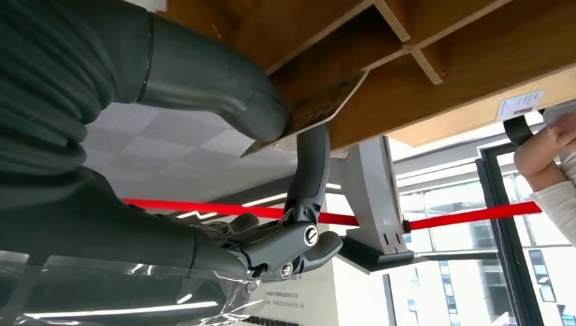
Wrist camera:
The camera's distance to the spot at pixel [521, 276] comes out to 2.89 m.
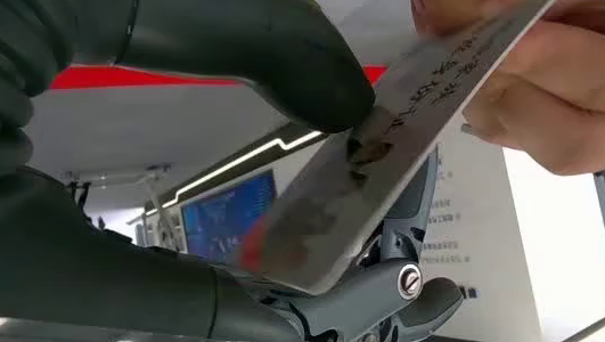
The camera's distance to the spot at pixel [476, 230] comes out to 3.34 m.
